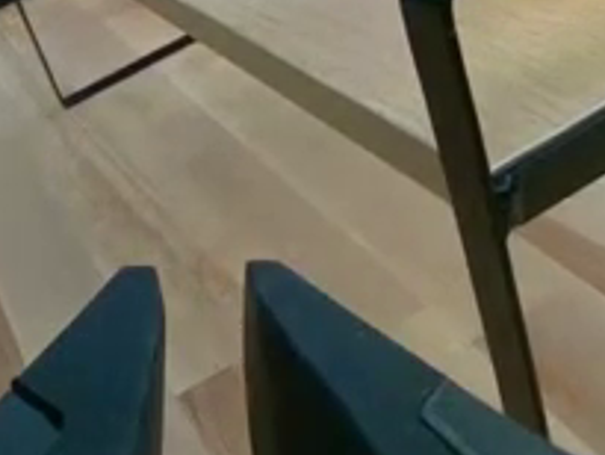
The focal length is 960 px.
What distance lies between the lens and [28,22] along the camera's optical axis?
667 millimetres

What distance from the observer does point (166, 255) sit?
0.408m

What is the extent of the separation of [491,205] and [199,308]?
0.766 ft

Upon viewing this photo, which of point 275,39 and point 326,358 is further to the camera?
point 275,39

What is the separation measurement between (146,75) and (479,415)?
1.632ft

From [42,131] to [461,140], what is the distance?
1.363 ft

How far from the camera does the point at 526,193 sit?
0.515 feet

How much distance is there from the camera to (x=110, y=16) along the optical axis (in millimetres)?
635

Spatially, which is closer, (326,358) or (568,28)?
(326,358)

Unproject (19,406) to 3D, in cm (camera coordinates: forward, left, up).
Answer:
(7.0, 2.1, -1.3)

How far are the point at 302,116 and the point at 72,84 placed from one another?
0.563ft

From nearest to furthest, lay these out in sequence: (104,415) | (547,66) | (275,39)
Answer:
1. (104,415)
2. (547,66)
3. (275,39)

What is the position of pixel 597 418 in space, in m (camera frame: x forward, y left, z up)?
(0.299, -0.081, -0.053)

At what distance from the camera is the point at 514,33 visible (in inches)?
7.24

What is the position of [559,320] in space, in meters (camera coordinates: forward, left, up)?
(0.331, -0.079, -0.029)

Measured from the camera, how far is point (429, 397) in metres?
0.077

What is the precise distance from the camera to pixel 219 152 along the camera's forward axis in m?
0.461

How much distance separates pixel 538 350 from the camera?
0.323 meters

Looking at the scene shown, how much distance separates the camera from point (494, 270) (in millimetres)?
163

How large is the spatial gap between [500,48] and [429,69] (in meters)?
0.042

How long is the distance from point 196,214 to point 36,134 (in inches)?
5.90

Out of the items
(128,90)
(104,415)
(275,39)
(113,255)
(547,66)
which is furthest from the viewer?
(128,90)
